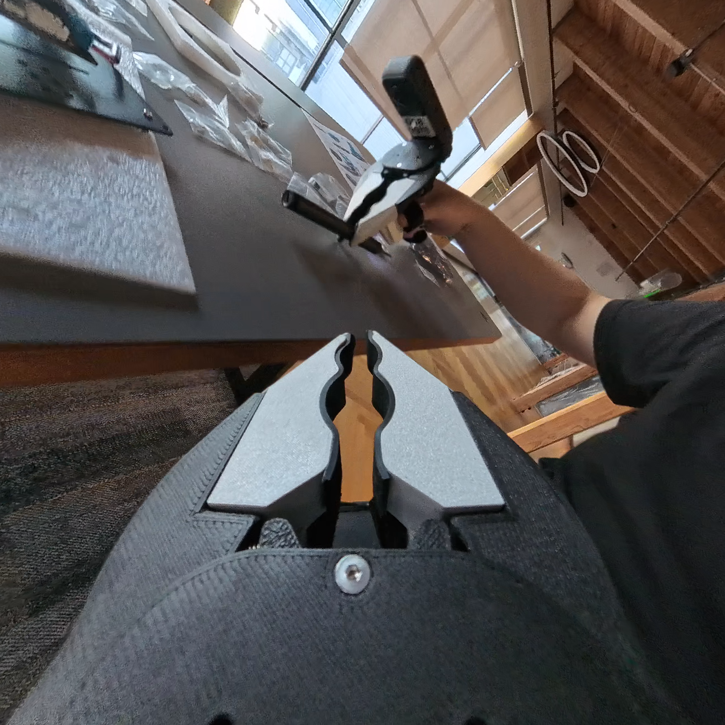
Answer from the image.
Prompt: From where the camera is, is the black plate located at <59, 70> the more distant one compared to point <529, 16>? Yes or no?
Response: No.

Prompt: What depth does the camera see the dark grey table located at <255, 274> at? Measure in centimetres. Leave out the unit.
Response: 21.5

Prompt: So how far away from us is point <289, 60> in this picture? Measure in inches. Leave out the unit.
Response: 126.0

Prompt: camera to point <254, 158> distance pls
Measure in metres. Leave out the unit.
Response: 0.324

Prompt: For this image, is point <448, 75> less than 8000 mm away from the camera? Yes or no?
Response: Yes.

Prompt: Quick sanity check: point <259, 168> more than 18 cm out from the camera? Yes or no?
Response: Yes.

